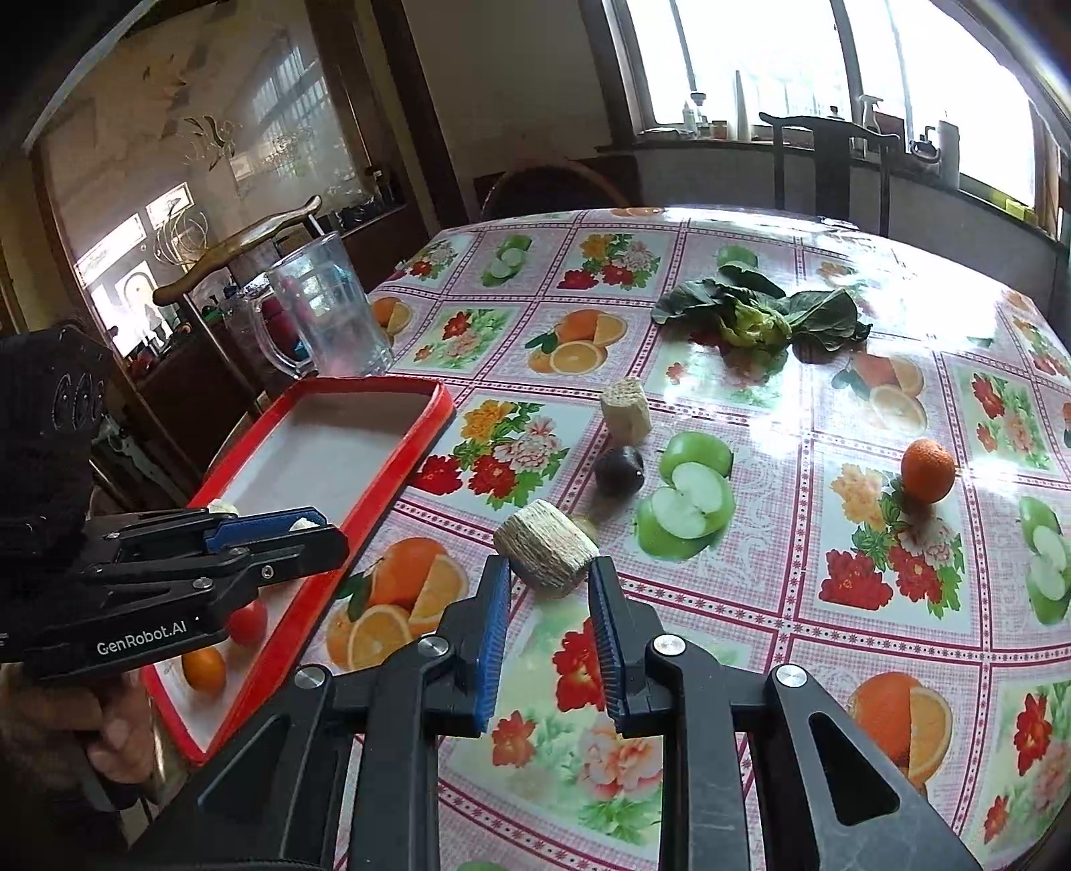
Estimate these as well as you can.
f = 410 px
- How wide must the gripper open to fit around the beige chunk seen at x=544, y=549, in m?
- 0.028 m
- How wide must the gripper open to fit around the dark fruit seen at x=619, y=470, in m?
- 0.026 m
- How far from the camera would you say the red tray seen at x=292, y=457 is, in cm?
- 31.4 cm
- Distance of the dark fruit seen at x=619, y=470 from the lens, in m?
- 0.204 m
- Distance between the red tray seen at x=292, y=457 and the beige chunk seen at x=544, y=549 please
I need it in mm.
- 300 mm
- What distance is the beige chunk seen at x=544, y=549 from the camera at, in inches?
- 4.6 in
